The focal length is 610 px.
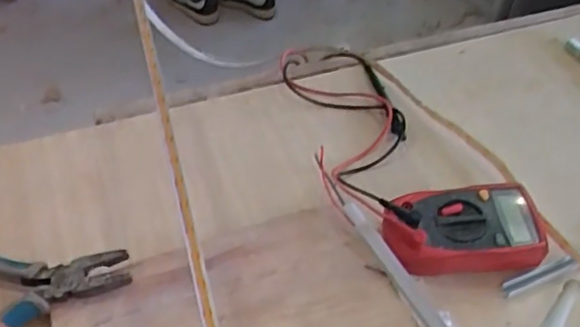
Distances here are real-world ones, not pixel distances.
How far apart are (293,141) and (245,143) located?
4.6 centimetres

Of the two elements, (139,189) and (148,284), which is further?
(139,189)

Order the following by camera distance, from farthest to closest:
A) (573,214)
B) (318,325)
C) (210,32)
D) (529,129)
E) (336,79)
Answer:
(210,32), (336,79), (529,129), (573,214), (318,325)

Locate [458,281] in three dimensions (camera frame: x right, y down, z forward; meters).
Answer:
(0.135, 0.095, 0.487)

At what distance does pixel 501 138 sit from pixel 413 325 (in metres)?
0.218

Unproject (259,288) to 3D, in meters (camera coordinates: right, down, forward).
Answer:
(-0.024, 0.098, 0.475)

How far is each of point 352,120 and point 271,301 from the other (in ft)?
0.694

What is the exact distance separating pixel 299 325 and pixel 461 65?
1.157ft

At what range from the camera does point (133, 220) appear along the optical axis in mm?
527

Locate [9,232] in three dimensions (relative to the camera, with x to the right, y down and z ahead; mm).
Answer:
(-237, 58, 513)

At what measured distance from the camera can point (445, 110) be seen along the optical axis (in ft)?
1.948

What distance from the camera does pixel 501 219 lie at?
1.621 feet

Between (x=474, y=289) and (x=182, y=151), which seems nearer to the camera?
(x=474, y=289)

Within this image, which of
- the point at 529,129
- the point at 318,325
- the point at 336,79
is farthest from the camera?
the point at 336,79

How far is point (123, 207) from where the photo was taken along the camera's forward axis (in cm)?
53.6

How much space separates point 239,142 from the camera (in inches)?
22.58

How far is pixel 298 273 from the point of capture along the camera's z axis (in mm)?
488

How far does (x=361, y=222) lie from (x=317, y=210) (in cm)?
8.4

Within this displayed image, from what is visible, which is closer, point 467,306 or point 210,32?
point 467,306

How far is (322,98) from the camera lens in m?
0.629

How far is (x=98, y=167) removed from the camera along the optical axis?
1.811 ft

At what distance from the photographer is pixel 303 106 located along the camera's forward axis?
61.9cm

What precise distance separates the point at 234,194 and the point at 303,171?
0.218 feet
